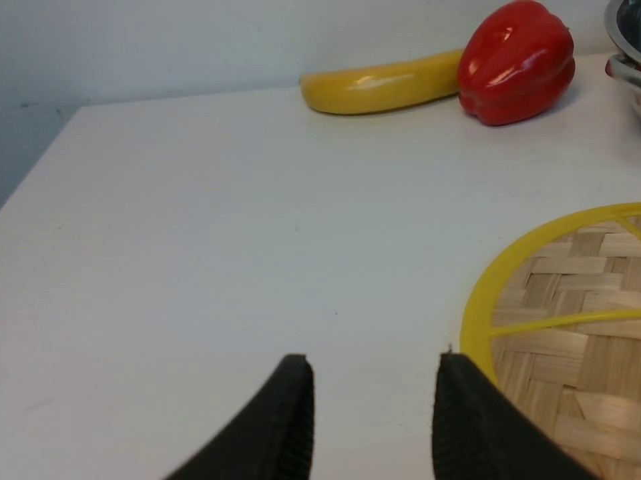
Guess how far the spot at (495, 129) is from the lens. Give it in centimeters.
About 46.4cm.
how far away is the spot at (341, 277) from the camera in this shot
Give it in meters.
About 0.355m.
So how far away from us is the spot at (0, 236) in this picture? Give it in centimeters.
About 43.7cm.
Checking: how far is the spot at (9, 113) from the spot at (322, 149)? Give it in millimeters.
About 331mm.
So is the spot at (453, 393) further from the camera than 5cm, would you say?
Yes.
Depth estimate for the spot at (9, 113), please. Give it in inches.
About 23.9in.
